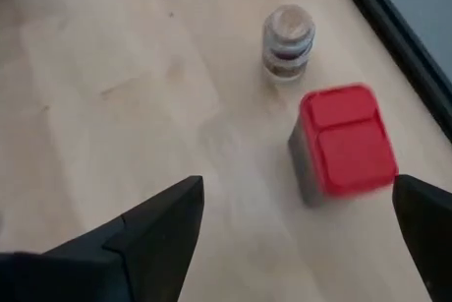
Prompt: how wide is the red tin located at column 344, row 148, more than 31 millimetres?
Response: yes

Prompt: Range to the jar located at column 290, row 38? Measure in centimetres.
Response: 23.1 centimetres

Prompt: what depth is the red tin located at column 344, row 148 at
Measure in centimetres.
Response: 18.3 centimetres

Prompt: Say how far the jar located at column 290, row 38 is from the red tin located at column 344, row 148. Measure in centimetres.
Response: 9.5 centimetres

